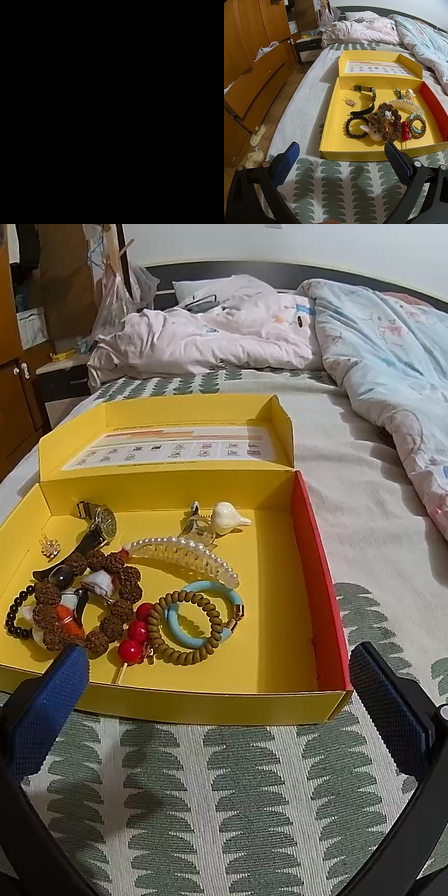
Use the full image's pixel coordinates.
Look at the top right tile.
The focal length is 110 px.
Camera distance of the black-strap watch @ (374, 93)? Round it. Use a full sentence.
The depth of the black-strap watch @ (374, 93) is 29 centimeters.

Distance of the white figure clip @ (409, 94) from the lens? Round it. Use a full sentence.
From the lens, the white figure clip @ (409, 94) is about 28 centimeters away.

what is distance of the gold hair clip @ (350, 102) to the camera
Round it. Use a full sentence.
The gold hair clip @ (350, 102) has a depth from the camera of 32 centimeters.

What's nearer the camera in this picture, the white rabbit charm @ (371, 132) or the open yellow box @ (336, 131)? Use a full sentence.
Looking at the white rabbit charm @ (371, 132) and the open yellow box @ (336, 131), what sits nearer the lens is the white rabbit charm.

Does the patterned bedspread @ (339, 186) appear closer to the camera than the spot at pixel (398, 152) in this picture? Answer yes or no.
no

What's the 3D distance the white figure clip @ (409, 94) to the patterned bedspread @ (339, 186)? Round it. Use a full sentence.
From the white figure clip @ (409, 94) to the patterned bedspread @ (339, 186) it is 32 centimeters.

